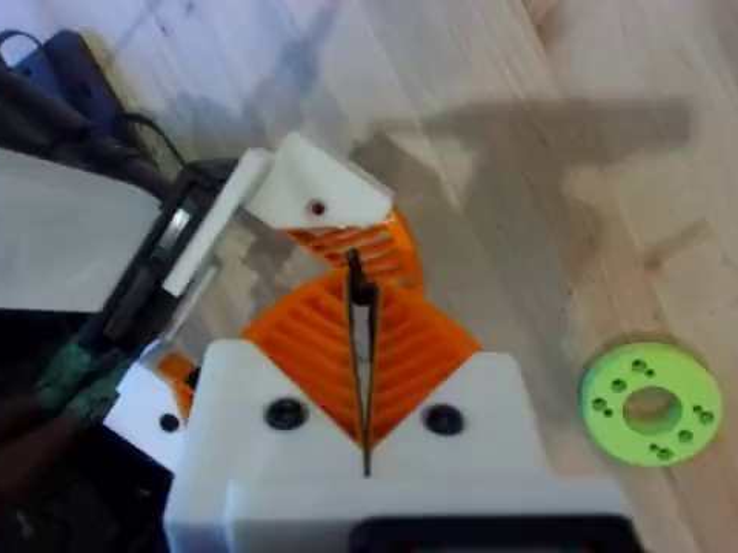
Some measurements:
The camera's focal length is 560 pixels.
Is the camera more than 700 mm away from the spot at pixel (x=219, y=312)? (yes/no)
no
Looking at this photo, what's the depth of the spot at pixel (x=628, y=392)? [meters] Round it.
around 0.39 m
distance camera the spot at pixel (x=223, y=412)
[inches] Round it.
around 5 in
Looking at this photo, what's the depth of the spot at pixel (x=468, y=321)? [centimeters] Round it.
around 42 cm
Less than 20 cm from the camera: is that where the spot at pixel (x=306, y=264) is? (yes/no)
no
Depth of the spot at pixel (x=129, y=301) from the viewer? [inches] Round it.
around 10 in
